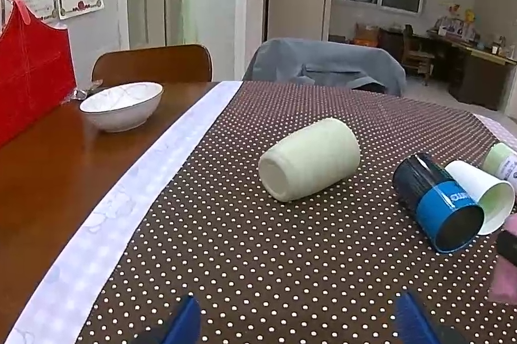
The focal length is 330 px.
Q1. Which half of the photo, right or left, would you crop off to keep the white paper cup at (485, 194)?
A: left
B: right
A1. A: left

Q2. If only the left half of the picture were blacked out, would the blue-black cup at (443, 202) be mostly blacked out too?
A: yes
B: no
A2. B: no

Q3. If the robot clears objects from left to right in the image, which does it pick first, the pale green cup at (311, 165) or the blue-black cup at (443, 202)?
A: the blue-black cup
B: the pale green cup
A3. B: the pale green cup

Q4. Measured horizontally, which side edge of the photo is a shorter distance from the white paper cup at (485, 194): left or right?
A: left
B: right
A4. B: right

